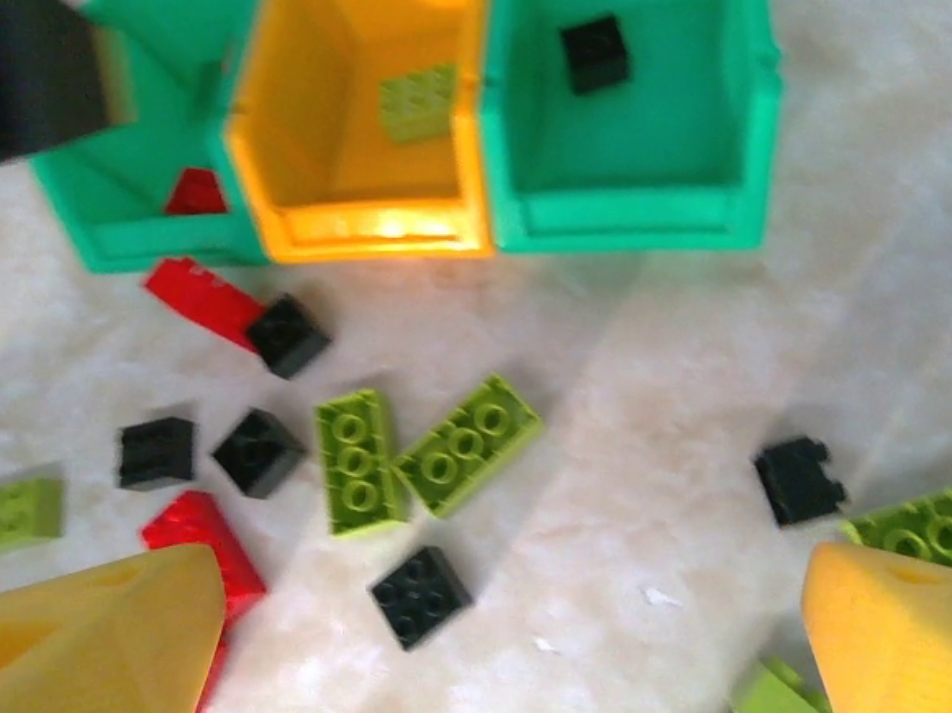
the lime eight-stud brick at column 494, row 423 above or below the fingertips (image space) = above
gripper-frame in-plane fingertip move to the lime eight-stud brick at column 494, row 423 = left: 0.3 inches; down: 3.7 inches
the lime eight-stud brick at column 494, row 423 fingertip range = 7.9 inches
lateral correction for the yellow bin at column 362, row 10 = left
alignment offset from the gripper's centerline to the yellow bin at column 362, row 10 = left: 3.5 inches; up: 3.1 inches
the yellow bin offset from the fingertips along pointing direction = 14.3 inches
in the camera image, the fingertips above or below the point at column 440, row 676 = above
